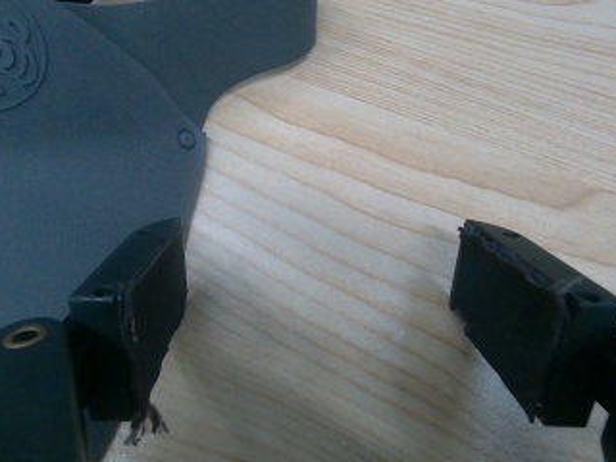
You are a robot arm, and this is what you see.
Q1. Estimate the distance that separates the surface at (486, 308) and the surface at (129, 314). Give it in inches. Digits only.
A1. 2.6

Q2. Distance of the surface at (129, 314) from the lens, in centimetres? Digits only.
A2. 6.3

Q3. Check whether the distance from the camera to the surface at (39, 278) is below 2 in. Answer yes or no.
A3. no

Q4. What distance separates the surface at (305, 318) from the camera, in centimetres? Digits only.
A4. 10.5

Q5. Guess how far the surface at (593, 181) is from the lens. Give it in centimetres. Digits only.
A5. 12.9

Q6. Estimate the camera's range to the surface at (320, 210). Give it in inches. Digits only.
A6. 4.7

